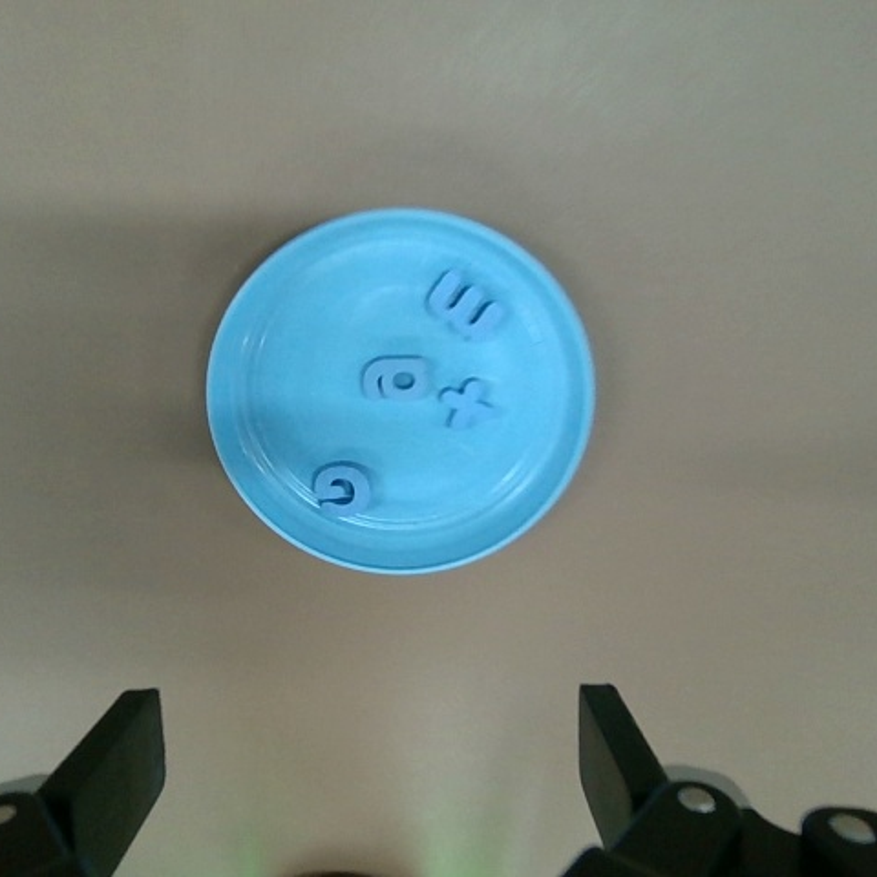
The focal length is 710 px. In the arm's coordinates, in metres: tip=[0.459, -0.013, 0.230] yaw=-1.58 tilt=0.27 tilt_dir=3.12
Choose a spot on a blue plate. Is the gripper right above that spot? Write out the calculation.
Blue plate: at (402, 384)
Spot straight below the gripper: (392, 393)
Offset right in the picture ≈ 0.006 m
Offset up in the picture ≈ 0.004 m
Picture right, in the arm's axes = (cos(yaw), sin(yaw)) = (cos(-1.58), sin(-1.58)) = (-0.009, -1.000)
Picture up, in the arm's axes = (-sin(yaw), cos(yaw)) = (1.000, -0.009)
Move = offset right · picture right + offset up · picture up = 0.006 · (-0.009, -1.000) + 0.004 · (1.000, -0.009) = (0.004, -0.006) m
New position = tip + move = (0.459, -0.013) + (0.004, -0.006) = (0.463, -0.019) m
Length of the move = √(0.004² + (-0.006)²) = 0.007 m
Lined up (within 0.02 m)? 0.007 < 0.02, so yes
